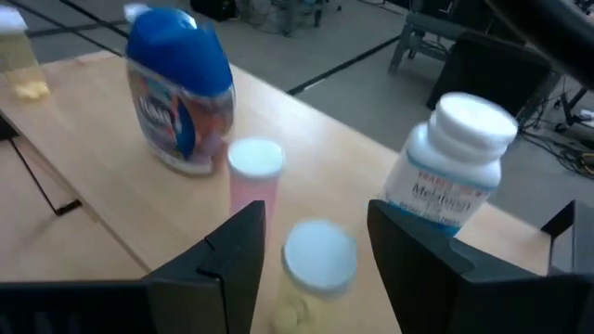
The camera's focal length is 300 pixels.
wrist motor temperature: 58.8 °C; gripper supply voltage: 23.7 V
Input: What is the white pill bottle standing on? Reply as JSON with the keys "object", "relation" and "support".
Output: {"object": "white pill bottle", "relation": "on", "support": "light wooden table"}
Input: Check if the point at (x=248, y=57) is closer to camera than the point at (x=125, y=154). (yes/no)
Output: no
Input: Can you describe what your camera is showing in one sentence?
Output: Past my two dark gripper fingers, I see a light wooden table holding several bottles, including a white pill bottle, a blue-topped bottle, a pink one with a white cap and yellowish ones, with a grey floor and cables behind.
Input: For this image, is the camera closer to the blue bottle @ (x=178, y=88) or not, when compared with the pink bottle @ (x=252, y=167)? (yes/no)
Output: no
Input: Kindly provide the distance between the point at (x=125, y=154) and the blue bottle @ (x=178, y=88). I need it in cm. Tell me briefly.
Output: About 8.4 cm.
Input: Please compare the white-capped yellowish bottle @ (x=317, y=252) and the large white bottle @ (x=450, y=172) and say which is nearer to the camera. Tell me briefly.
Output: The closer one is the white-capped yellowish bottle.
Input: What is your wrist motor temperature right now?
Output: My wrist motor temperature is 58.8 °C.
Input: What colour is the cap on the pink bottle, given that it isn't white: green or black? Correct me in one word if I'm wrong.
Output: White
